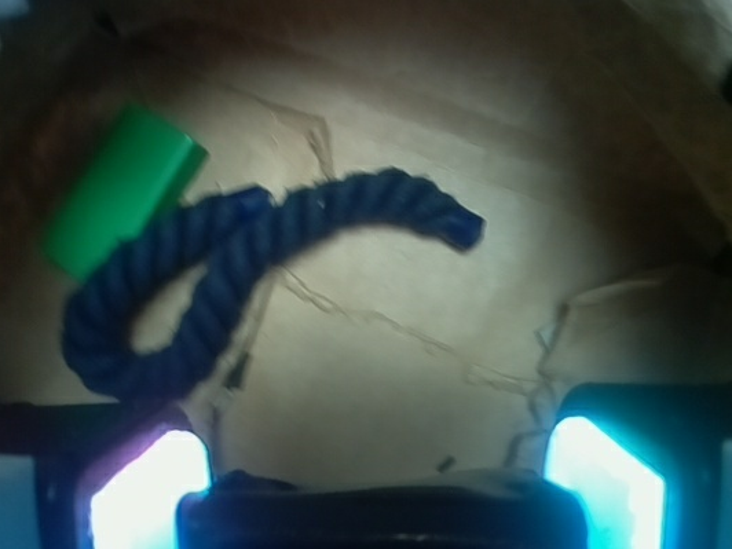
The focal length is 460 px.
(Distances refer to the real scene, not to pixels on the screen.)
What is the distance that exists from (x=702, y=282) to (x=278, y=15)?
0.585 ft

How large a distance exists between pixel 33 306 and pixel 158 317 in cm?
5.1

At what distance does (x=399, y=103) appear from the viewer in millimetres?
165

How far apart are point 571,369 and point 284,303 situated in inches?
4.17

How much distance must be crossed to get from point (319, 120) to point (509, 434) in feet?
0.440

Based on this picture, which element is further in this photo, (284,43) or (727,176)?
(284,43)

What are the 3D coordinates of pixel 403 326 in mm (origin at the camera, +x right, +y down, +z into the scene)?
(14, 19, 167)

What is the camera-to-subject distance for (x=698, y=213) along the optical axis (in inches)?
6.13

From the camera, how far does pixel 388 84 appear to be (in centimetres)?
16.4

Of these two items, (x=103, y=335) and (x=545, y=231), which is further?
(x=545, y=231)

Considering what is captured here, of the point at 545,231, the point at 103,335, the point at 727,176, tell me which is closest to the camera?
the point at 727,176

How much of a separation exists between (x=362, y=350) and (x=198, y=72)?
12.1cm

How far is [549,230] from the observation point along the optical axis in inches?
6.52

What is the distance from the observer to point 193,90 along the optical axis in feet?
0.547

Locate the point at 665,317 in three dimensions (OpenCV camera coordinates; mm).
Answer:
(107, 15, 159)

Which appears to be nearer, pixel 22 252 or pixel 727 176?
pixel 727 176

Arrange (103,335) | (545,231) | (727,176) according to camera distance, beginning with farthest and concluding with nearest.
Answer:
(545,231)
(103,335)
(727,176)

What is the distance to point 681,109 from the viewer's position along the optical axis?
0.111 m

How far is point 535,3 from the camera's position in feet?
0.438

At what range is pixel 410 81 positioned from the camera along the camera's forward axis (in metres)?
0.162

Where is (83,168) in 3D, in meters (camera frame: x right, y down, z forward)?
(-0.099, -0.037, 0.153)

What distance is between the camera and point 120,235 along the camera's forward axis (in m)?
0.150

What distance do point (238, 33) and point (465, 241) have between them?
11.3 cm
